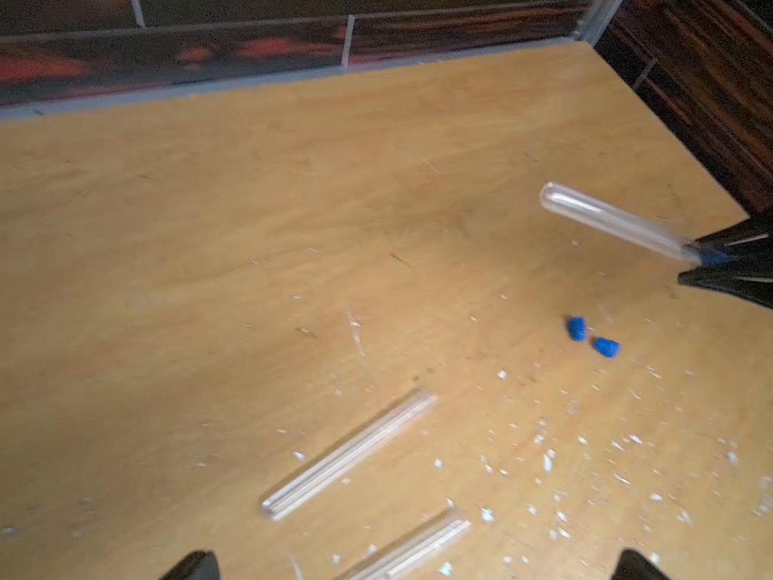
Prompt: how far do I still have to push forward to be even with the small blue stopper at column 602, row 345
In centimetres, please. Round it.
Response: 31

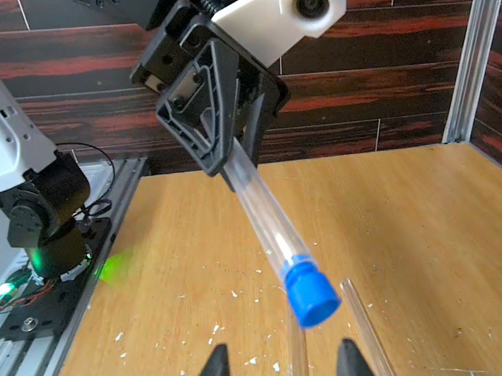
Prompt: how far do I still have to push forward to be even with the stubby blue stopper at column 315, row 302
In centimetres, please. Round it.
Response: 2

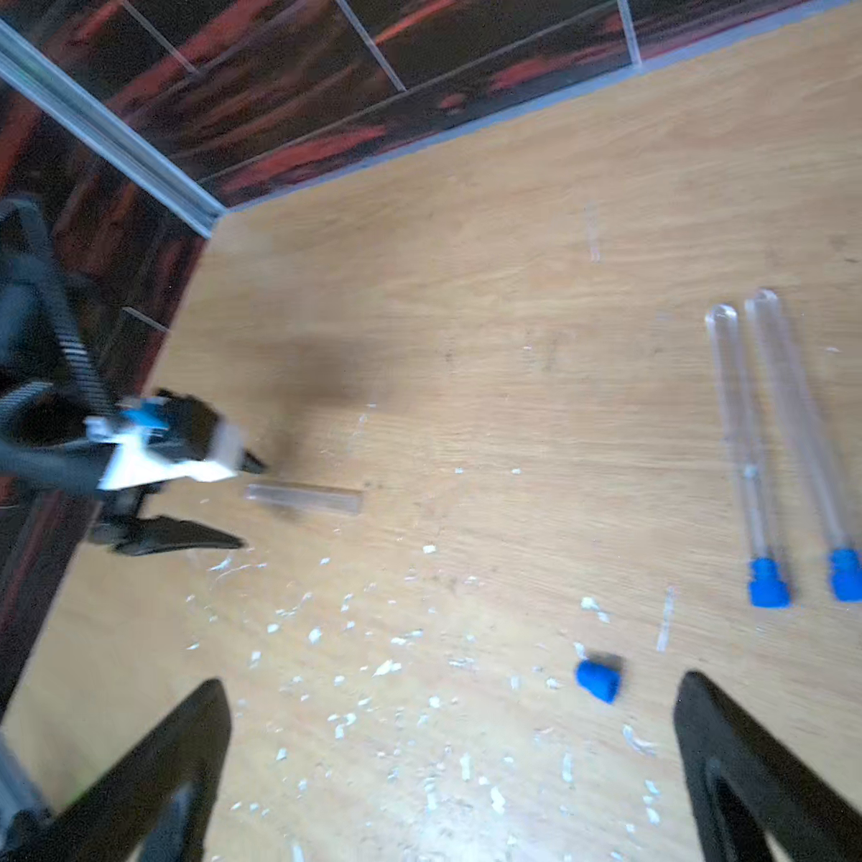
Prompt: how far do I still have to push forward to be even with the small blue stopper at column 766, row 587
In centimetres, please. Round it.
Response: 11

